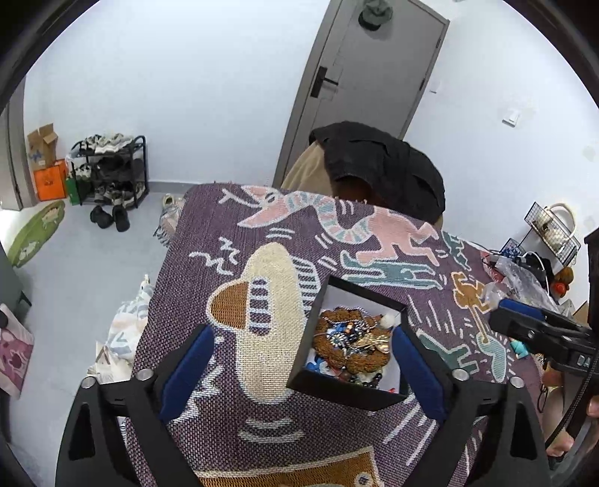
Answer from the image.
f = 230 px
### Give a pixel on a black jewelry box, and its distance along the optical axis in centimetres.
(339,392), 17.7 cm

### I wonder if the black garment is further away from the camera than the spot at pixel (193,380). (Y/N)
Y

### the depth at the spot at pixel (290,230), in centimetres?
38.2 cm

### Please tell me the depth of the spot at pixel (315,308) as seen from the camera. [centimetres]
22.0 cm

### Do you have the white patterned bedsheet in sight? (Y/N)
N

